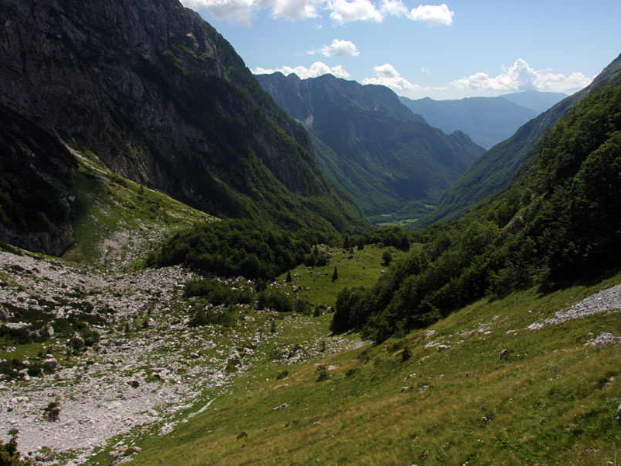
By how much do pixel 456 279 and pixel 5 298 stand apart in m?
65.3

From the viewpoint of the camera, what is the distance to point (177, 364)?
145ft

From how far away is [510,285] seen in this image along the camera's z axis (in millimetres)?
36841

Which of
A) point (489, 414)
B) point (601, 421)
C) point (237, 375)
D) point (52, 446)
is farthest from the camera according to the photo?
point (237, 375)

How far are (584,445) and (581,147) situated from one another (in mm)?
66814

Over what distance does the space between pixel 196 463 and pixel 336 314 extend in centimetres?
4376

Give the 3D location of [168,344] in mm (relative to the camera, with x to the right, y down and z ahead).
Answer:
(-23259, 18174, 51200)

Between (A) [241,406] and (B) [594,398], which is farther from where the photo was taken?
(A) [241,406]

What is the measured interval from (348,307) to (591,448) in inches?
2036

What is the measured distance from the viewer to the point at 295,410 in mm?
26765

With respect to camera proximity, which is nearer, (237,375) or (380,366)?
(380,366)

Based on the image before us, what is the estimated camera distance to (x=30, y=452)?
23161 mm

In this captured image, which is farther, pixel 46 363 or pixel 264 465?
pixel 46 363

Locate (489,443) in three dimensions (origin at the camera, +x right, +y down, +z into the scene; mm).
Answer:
(6410, 7568, 11795)

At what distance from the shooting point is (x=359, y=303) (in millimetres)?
58451

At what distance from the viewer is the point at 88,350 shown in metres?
44.3

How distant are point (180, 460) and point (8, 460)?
9.53 metres

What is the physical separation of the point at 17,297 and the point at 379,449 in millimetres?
58481

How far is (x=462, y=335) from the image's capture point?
95.9 ft

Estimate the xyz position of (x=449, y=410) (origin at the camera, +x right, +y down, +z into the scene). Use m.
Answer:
(6.57, 8.47, 15.55)

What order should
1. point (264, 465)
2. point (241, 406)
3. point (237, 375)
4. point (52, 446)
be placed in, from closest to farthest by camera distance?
point (264, 465), point (52, 446), point (241, 406), point (237, 375)

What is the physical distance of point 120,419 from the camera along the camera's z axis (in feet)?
100

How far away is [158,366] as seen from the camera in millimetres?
42826
